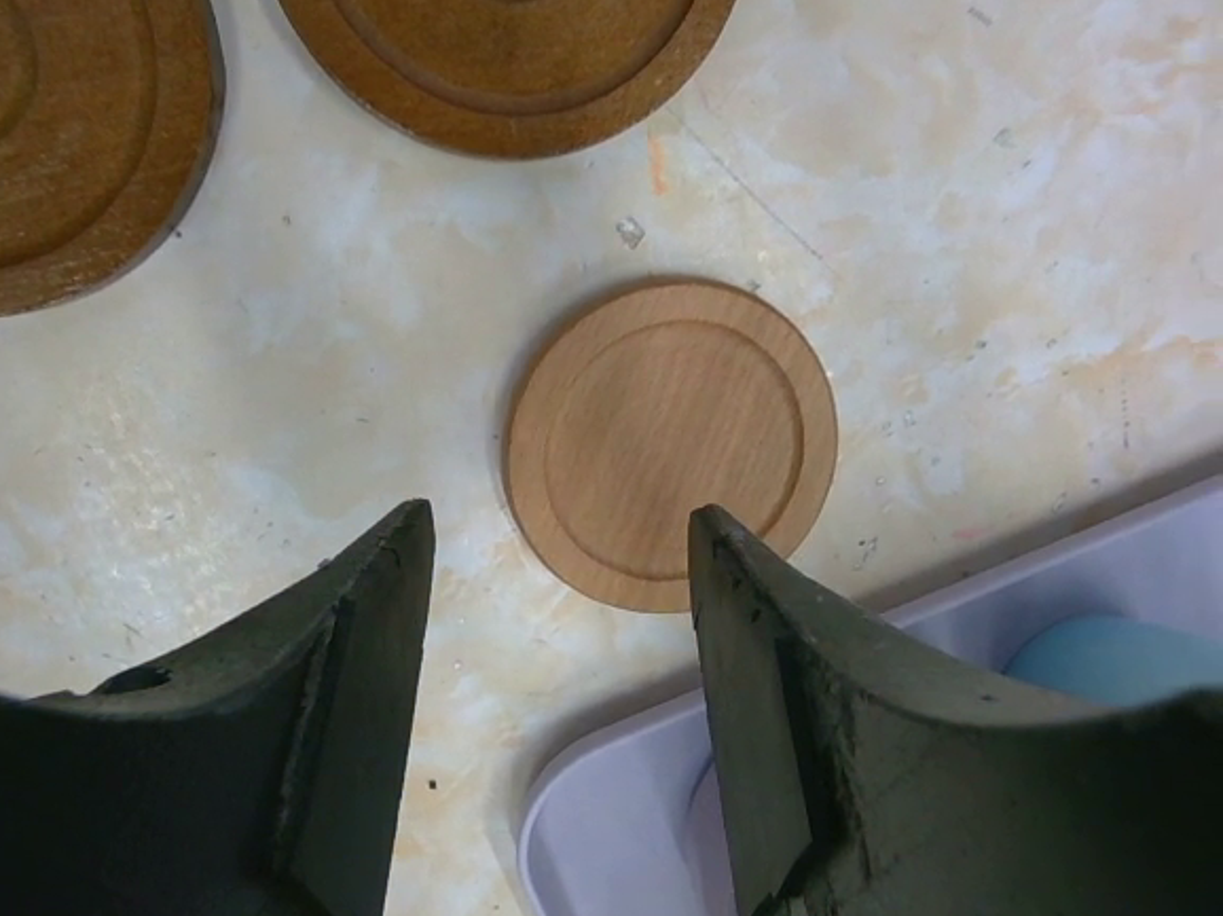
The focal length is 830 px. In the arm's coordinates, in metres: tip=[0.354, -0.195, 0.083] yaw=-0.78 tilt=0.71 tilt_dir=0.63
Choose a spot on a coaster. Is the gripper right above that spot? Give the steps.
Coaster: pixel (680, 398)
Spot straight below the gripper: (532, 457)
Error right in the image ≈ 0.038 m
Error up in the image ≈ 0.013 m
Image right, in the arm's axes = (cos(yaw), sin(yaw)) = (cos(-0.78), sin(-0.78)) = (0.711, -0.703)
Image up, in the arm's axes = (-sin(yaw), cos(yaw)) = (0.703, 0.711)
Move = error right × image right + error up × image up = 0.038 × (0.711, -0.703) + 0.013 × (0.703, 0.711) = (0.036, -0.017) m
New position = tip + move = (0.354, -0.195) + (0.036, -0.017) = (0.390, -0.212) m
Length of the move = √(0.036² + (-0.017)²) = 0.040 m
Lined up (within 0.02 m)? 0.040 ≥ 0.02, so no
